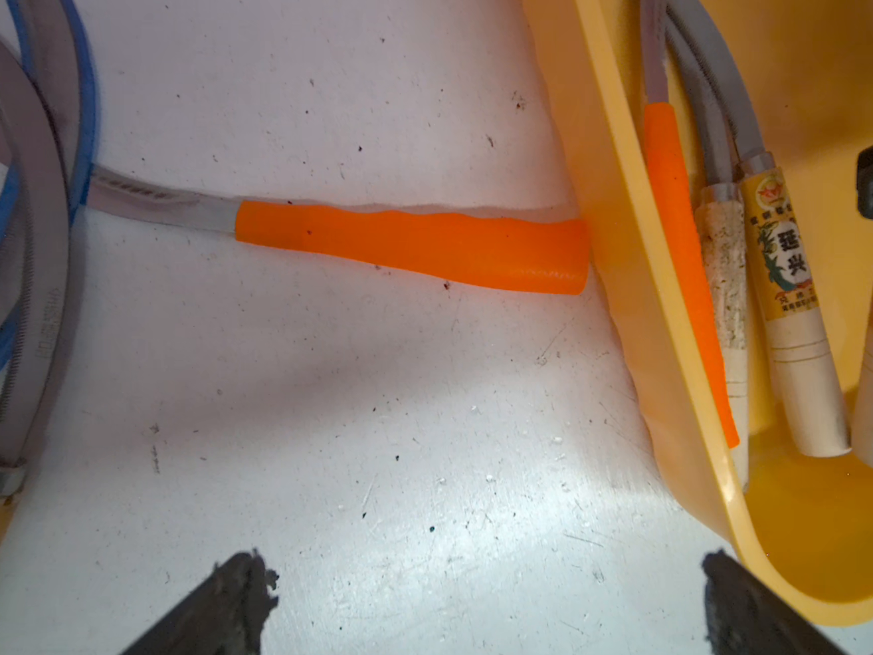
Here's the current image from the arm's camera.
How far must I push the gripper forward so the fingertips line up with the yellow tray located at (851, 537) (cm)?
Approx. 6.5 centimetres.
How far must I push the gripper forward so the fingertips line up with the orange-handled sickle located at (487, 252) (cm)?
Approx. 12.0 centimetres.
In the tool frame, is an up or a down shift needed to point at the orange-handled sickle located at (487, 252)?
Move up.
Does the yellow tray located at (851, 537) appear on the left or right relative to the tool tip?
Right for the yellow tray located at (851, 537).
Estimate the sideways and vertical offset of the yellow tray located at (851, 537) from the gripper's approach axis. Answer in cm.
The gripper should go 15.6 centimetres right and 6.7 centimetres down.
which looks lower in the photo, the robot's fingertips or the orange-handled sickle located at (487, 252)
In the photo, the robot's fingertips appear lower than the orange-handled sickle located at (487, 252).
